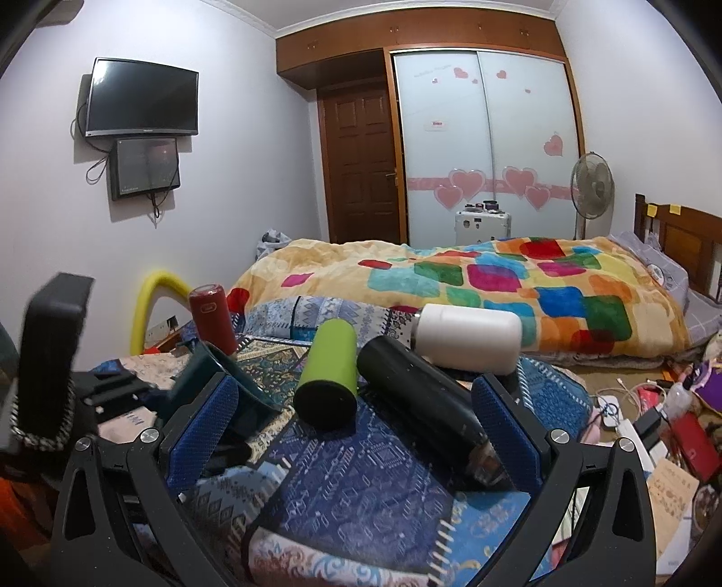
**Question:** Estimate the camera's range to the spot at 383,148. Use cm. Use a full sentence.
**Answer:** The spot at 383,148 appears at a camera distance of 246.8 cm.

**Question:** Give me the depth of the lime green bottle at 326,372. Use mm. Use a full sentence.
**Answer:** The estimated depth of the lime green bottle at 326,372 from the camera is 271 mm.

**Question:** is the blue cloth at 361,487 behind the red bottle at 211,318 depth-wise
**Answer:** No

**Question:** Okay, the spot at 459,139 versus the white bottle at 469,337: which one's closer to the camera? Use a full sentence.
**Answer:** In this photo, of the spot at 459,139 and the white bottle at 469,337, the one closer to the camera is the white bottle at 469,337.

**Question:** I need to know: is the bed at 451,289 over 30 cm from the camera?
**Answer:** Yes

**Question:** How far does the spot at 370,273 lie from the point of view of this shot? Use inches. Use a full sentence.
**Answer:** Looking through the camera, the spot at 370,273 is about 28.7 in away.

